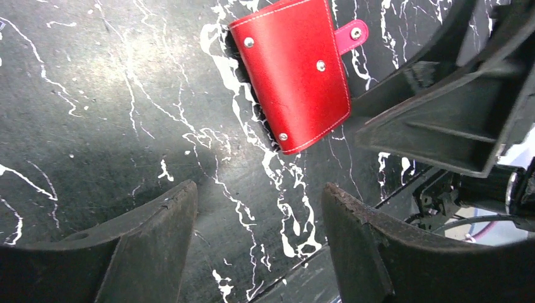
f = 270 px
Estimate how far the red card holder near (283, 36) sits to the left or right of the gripper tips.
Answer: right: 1.7 cm
how far is the red card holder near (283, 36) in front of gripper along the direction its pointing
Options: 29.4 cm | 10.3 cm | 17.4 cm
Answer: 10.3 cm
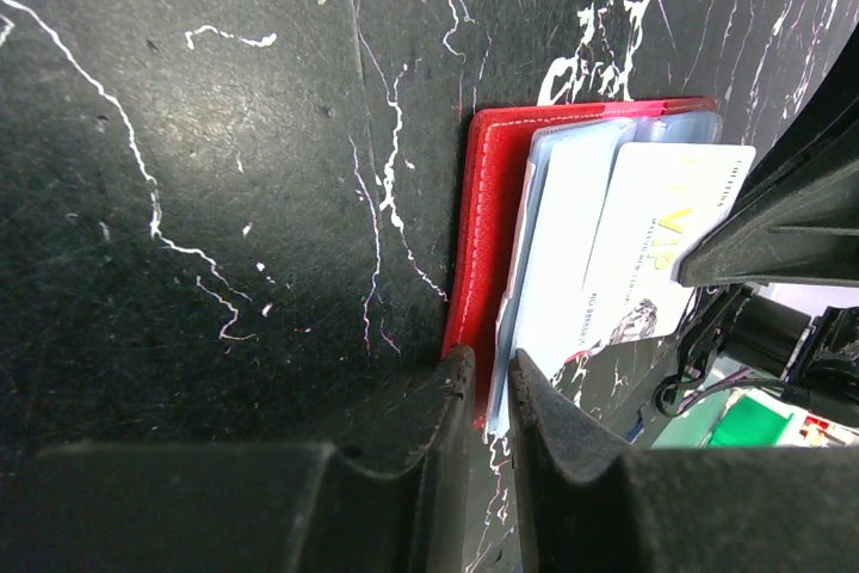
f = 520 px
Estimate how far the red card holder near (504, 128) sits to the left or right of the gripper tips.
Answer: right: 0.4 cm
how far is the red card holder near (504, 128) in front of gripper along the direction its pointing
Answer: 2.6 cm
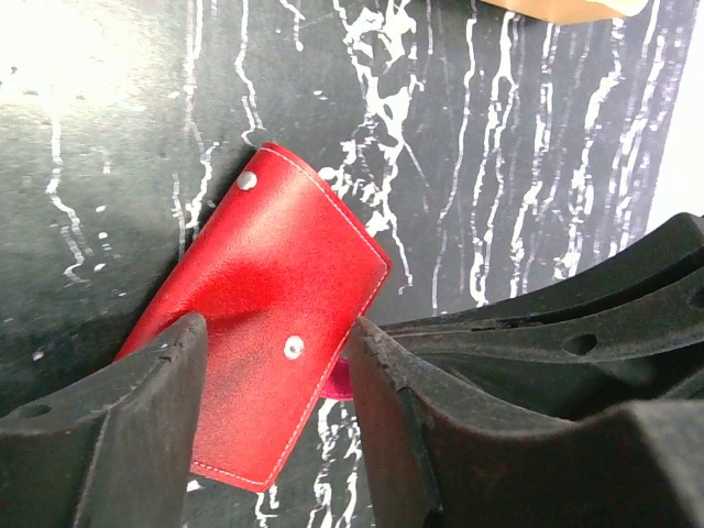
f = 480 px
how far is the red card holder near (278, 274) in front of gripper along the direction its pointing
Answer: 2.1 cm
